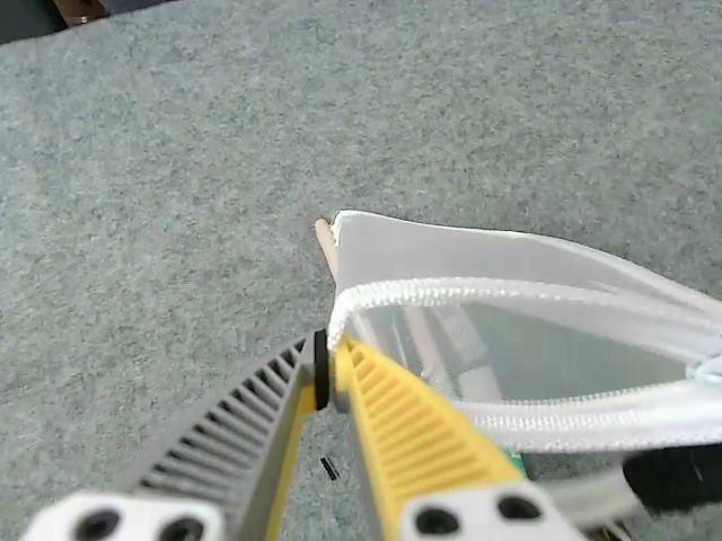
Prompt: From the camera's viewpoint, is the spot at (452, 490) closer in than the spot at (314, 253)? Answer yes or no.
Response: Yes.

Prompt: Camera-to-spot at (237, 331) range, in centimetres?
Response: 30.4

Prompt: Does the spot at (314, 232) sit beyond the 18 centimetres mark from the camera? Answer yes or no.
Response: Yes.

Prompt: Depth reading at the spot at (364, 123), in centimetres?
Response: 36.8

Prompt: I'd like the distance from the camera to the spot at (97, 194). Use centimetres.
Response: 34.7

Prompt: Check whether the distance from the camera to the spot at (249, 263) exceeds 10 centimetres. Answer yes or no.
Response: Yes.

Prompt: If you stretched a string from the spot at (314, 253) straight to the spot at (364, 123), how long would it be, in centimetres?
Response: 10.9

